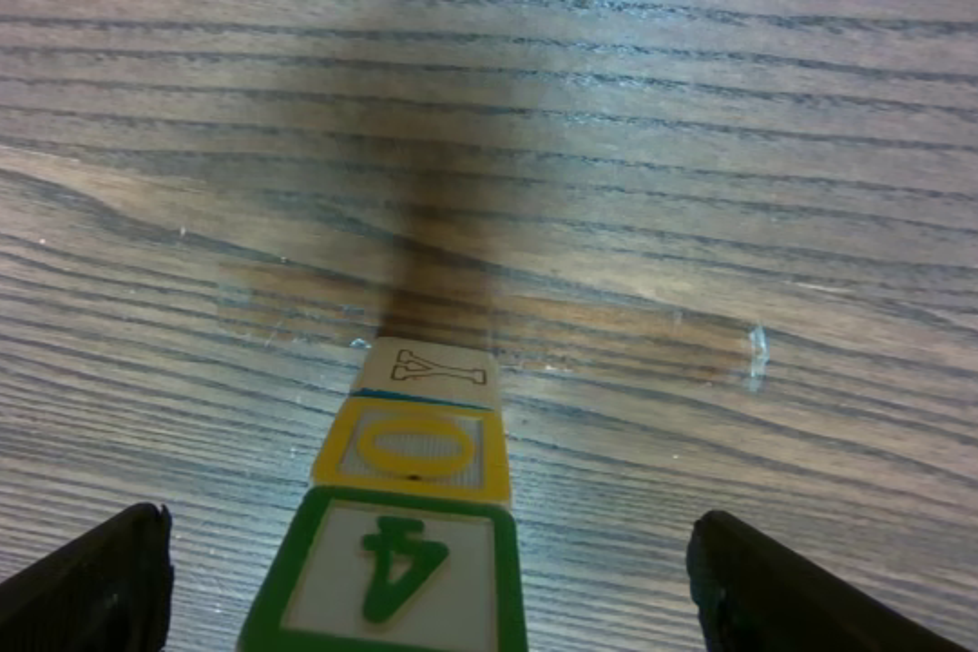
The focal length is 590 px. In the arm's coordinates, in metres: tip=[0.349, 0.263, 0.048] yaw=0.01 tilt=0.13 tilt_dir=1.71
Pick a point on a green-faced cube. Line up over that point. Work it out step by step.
Green-faced cube: at (392, 578)
Going straight down, the gripper lands at: (450, 399)
Error right in the image ≈ -0.005 m
Error up in the image ≈ 0.013 m (measured in the arm's xy plane; from this camera angle, the point appears below the landing spot)
Image right, in the arm's axes = (cos(yaw), sin(yaw)) = (cos(0.01), sin(0.01)) = (1.000, 0.010)
Image up, in the arm's axes = (-sin(yaw), cos(yaw)) = (-0.010, 1.000)
Move = error right · image right + error up · image up = -0.005 · (1.000, 0.010) + 0.013 · (-0.010, 1.000) = (-0.005, 0.013) m
New position = tip + move = (0.349, 0.263) + (-0.005, 0.013) = (0.344, 0.276) m
Length of the move = √((-0.005)² + 0.013²) = 0.014 m
Lined up to begin with (within 0.02 m)? 0.014 < 0.02, so yes
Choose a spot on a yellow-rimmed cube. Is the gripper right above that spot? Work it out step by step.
Yellow-rimmed cube: at (424, 450)
Going straight down, the gripper lands at: (450, 399)
Error right in the image ≈ -0.003 m
Error up in the image ≈ 0.014 m (measured in the arm's xy plane; from this camera angle, the point appears below the landing spot)
Image right, in the arm's axes = (cos(yaw), sin(yaw)) = (cos(0.01), sin(0.01)) = (1.000, 0.010)
Image up, in the arm's axes = (-sin(yaw), cos(yaw)) = (-0.010, 1.000)
Move = error right · image right + error up · image up = -0.003 · (1.000, 0.010) + 0.014 · (-0.010, 1.000) = (-0.003, 0.014) m
New position = tip + move = (0.349, 0.263) + (-0.003, 0.014) = (0.346, 0.277) m
Length of the move = √((-0.003)² + 0.014²) = 0.014 m
Lined up (within 0.02 m)? 0.014 < 0.02, so yes
